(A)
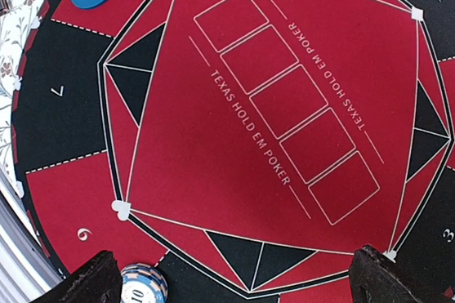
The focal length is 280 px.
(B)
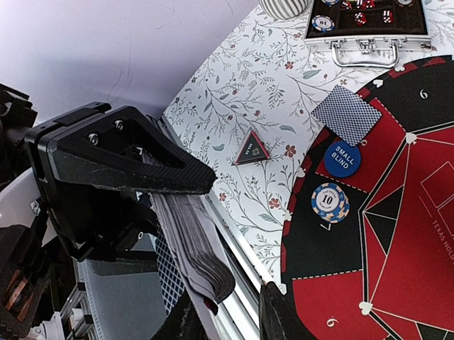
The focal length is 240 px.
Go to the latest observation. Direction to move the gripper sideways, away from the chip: left.
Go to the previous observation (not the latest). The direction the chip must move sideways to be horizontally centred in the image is right.
